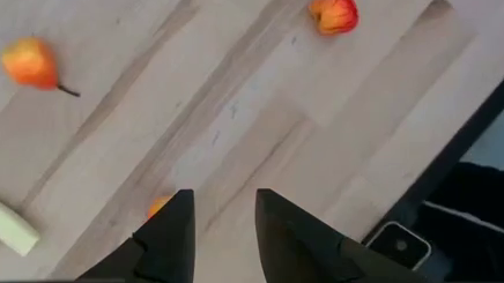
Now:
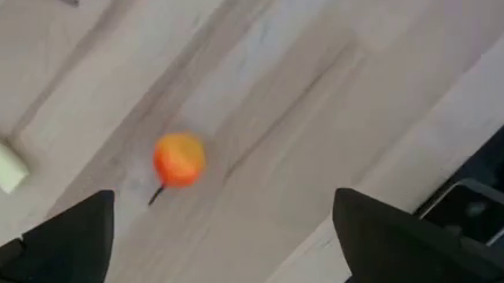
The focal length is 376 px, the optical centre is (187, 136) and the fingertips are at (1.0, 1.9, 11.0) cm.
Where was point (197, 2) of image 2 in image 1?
[177, 92]
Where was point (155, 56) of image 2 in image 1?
[144, 134]
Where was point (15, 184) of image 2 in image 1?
[30, 248]
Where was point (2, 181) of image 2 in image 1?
[17, 246]
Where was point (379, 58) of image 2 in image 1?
[324, 128]
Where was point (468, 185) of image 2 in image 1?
[397, 224]
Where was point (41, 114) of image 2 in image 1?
[49, 185]
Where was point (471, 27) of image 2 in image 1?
[391, 102]
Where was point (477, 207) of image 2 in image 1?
[403, 242]
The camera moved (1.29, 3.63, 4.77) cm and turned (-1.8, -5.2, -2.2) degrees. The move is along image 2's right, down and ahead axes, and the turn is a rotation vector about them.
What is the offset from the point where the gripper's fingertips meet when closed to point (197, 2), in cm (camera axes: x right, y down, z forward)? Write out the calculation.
Match in image 1: (177, 92)
Lens distortion: small
Without the rotation = (177, 92) rotated by (1.8, 5.2, 2.2) degrees = (213, 80)
Parallax in y = 80 - 2 = 78 px
Pixels from centre = 80 - 136 = -56 px
Depth = (focal length · move down - pixels from centre · move ahead) / parallax = (376 · 3.63 - (-56) · 4.77) / 78 = (1364.88 - (-267.12)) / 78 = 1632 / 78 = 20.9 cm
Right of the camera = (x - centre x) · depth / focal length = (197 - 187) · 20.9 / 376 = 0.6 cm
Down from the camera = (y - centre y) · depth / focal length = (2 - 136) · 20.9 / 376 = -7.4 cm
Offset = (right, down, depth) - fingertips = (0.6, -7.4, 20.9) - (1.0, 1.9, 11.0) = (-0.4, -9.3, 9.9) cm
Would the fingertips close on that exact spot? no
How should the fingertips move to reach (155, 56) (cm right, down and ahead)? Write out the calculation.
Match in image 1: (144, 134)
Lens distortion: small
Without the rotation = (144, 134) rotated by (1.8, 5.2, 2.2) degrees = (179, 121)
Parallax in y = 121 - 56 = 65 px
Pixels from centre = 121 - 136 = -15 px
Depth = (focal length · move down - pixels from centre · move ahead) / parallax = (376 · 3.63 - (-15) · 4.77) / 65 = (1364.88 - (-71.55)) / 65 = 1436.43 / 65 = 22.1 cm
Right of the camera = (x - centre x) · depth / focal length = (155 - 187) · 22.1 / 376 = -1.9 cm
Down from the camera = (y - centre y) · depth / focal length = (56 - 136) · 22.1 / 376 = -4.7 cm
Offset = (right, down, depth) - fingertips = (-1.9, -4.7, 22.1) - (1.0, 1.9, 11.0) = (-2.9, -6.6, 11.1) cm
Would the fingertips close on that exact spot? no
